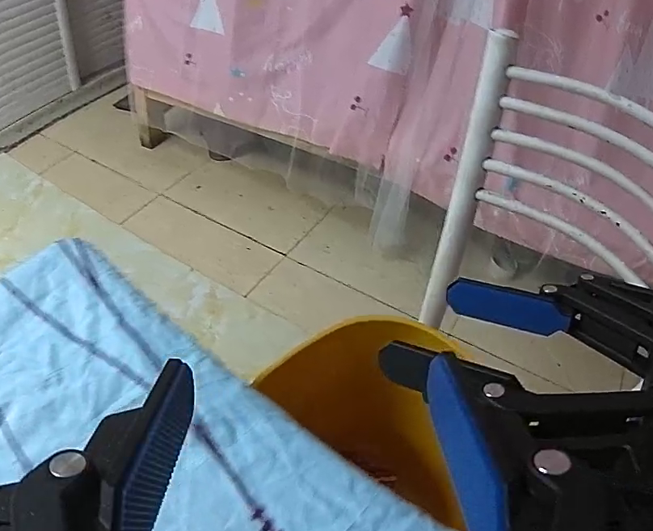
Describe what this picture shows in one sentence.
Black and blue gripper jaws reach over a light blue cloth and a yellow bin on a tiled floor, with a white metal chair back and hanging pink fabric behind them.
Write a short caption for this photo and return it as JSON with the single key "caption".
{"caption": "Black and blue gripper jaws above a yellow bin and a light blue cloth in a tiled room"}
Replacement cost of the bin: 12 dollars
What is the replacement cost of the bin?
The replacement cost of the bin is 12 dollars.
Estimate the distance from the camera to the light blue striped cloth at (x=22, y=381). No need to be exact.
23 cm, roughly.
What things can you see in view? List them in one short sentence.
I can see a light blue cloth with dark stripes, a yellow bin, a white metal chair back, pink patterned fabric, a tiled floor and black and blue gripper jaws.
